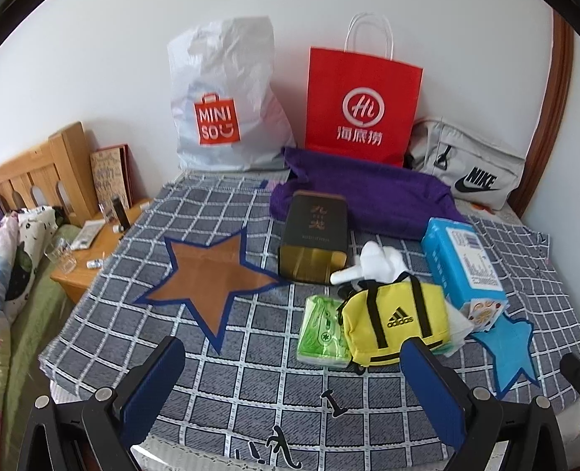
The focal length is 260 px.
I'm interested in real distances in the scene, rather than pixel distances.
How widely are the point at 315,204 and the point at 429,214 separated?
26.3cm

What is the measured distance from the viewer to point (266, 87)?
403 millimetres

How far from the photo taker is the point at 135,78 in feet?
1.747

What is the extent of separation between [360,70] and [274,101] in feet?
0.591

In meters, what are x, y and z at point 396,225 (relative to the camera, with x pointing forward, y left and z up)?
(0.380, -0.167, 0.018)

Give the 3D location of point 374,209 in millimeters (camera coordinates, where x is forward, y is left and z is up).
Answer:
(445, -150, 49)

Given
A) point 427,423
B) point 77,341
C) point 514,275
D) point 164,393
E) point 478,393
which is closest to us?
point 478,393

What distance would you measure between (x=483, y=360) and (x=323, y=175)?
44.4 cm

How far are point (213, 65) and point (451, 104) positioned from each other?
57.3 cm

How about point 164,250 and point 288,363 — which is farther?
point 164,250

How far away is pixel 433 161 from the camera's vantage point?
0.515 meters

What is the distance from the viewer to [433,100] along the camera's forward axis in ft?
1.716

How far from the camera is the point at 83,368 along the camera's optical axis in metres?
0.191

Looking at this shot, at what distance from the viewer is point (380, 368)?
0.762ft

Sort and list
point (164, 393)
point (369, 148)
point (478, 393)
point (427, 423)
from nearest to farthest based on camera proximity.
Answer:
point (478, 393) < point (164, 393) < point (427, 423) < point (369, 148)

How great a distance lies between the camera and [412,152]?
1.750 ft

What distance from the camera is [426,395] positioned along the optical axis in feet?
0.235

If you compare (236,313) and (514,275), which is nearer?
(236,313)

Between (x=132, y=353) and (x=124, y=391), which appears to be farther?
(x=132, y=353)

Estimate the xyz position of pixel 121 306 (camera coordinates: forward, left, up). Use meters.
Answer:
(0.265, 0.214, -0.083)

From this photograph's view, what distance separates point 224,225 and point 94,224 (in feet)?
1.972

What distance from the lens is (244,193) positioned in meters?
0.470

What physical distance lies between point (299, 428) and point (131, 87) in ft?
2.791
